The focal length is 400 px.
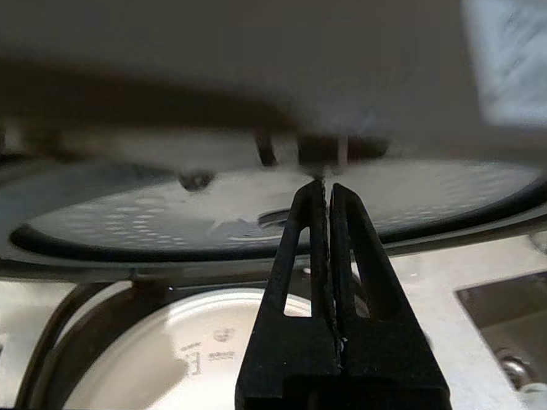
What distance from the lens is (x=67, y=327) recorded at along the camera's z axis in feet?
0.867

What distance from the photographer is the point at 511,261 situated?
0.644 meters

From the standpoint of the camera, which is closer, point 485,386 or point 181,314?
point 181,314

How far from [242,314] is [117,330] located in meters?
0.088

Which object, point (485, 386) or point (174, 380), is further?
point (485, 386)

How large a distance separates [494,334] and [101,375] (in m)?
0.788

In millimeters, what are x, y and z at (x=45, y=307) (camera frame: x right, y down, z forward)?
(-220, 99, 384)

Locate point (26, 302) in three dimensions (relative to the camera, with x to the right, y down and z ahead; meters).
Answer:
(-0.238, 0.094, 0.383)

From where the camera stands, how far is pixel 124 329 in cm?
25.6

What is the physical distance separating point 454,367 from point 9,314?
50.8 cm

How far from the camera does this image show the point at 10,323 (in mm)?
379

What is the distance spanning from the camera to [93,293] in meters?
0.280

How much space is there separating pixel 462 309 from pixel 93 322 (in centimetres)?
49.7

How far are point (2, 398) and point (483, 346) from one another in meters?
0.552

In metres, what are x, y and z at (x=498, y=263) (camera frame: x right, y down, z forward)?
(0.365, 0.095, 0.634)

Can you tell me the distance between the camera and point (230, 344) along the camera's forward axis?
327mm

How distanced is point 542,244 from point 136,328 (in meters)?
0.684

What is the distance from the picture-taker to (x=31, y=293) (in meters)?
0.389

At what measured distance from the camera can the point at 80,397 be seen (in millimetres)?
225

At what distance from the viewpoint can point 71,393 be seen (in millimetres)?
226
